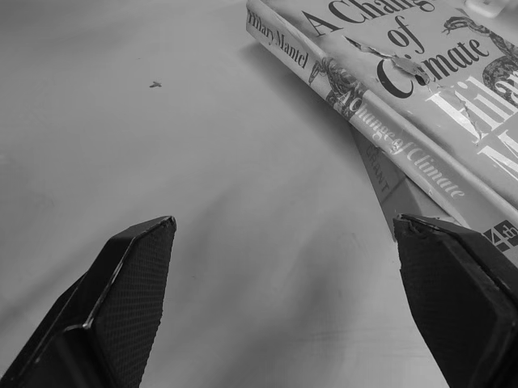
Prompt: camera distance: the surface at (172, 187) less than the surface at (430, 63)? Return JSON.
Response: {"result": true}

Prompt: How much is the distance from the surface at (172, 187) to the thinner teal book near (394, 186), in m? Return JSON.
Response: {"result_m": 0.124}

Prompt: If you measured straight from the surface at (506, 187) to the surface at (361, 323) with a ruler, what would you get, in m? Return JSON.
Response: {"result_m": 0.095}

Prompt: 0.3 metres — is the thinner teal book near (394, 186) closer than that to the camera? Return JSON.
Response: {"result": true}

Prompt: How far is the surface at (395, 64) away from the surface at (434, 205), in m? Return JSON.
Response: {"result_m": 0.086}

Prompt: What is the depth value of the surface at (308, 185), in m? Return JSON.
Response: {"result_m": 0.189}

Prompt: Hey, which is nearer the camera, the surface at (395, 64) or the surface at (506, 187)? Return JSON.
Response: {"result": "surface at (506, 187)"}

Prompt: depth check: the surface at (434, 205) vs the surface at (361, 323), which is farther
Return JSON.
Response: {"result": "surface at (434, 205)"}

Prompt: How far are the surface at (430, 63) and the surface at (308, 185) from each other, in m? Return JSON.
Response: {"result_m": 0.109}

